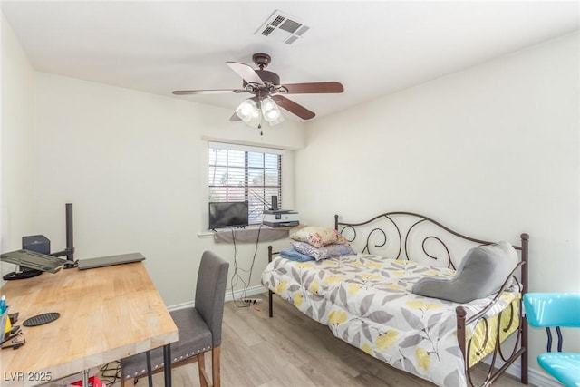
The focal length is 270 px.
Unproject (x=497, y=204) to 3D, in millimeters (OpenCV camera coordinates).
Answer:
(1625, 85, 2076)

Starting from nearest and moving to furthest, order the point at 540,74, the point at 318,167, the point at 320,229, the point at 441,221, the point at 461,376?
the point at 461,376
the point at 540,74
the point at 441,221
the point at 320,229
the point at 318,167

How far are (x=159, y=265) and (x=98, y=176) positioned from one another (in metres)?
1.09

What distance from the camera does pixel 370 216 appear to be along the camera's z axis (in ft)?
10.1

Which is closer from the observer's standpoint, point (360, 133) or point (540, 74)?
point (540, 74)

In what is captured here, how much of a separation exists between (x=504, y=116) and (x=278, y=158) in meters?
2.70

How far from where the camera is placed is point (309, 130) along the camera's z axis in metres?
3.92

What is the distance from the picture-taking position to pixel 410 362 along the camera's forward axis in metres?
1.50

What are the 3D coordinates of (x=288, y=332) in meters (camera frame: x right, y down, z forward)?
(-0.01, 1.34, 2.57)

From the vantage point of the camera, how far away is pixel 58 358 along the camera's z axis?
2.54 ft

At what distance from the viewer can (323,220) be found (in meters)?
3.67

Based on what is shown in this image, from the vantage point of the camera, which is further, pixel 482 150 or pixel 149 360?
pixel 482 150

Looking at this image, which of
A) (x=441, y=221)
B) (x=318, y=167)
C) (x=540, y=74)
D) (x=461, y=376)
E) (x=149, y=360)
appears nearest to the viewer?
(x=149, y=360)

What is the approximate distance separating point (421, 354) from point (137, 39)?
2651mm

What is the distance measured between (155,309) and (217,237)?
2.15m

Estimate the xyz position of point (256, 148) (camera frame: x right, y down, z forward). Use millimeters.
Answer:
(-478, -638, 3738)

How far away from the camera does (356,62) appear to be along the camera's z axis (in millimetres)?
2158

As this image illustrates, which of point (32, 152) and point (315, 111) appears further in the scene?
point (315, 111)

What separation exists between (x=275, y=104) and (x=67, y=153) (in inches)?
77.3

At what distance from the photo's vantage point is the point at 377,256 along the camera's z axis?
9.68 feet

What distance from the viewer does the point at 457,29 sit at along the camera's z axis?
1734 millimetres

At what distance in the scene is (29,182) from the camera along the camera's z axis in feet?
7.04

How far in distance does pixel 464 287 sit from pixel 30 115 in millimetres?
3374
